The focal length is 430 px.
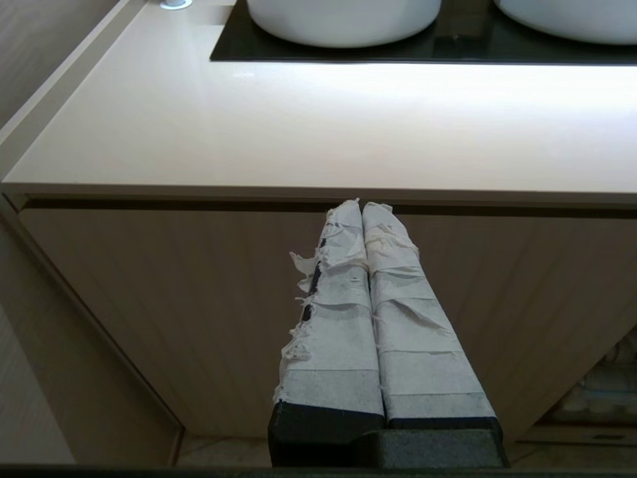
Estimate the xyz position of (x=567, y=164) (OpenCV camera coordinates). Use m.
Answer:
(0.275, -0.082, 0.471)

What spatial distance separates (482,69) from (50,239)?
2.067 ft

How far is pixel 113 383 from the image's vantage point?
86.2 centimetres

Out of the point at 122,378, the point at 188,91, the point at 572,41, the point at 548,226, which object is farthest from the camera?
the point at 122,378

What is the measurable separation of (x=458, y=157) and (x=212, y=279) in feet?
1.153

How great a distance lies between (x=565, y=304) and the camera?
0.587 metres

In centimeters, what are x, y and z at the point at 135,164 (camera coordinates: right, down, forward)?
(-20.6, -8.4, 49.1)

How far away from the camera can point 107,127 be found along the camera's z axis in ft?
1.779

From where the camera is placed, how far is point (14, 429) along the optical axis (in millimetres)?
623

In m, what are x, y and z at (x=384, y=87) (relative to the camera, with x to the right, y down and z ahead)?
(0.090, -0.206, 0.592)

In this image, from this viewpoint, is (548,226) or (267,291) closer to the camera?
(548,226)

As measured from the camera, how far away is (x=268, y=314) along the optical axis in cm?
64.9

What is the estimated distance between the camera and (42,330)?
2.180ft

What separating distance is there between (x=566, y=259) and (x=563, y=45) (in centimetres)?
36.8

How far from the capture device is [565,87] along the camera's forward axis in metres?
0.581

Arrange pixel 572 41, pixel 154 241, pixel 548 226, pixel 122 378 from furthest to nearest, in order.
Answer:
pixel 122 378
pixel 572 41
pixel 154 241
pixel 548 226

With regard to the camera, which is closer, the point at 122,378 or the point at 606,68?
the point at 606,68

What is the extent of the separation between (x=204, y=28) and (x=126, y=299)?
469mm

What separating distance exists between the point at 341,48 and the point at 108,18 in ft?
1.271

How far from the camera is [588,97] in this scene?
1.851ft

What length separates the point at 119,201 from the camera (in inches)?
19.54

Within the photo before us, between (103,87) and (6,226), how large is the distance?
0.756ft

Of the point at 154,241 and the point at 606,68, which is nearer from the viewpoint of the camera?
the point at 154,241
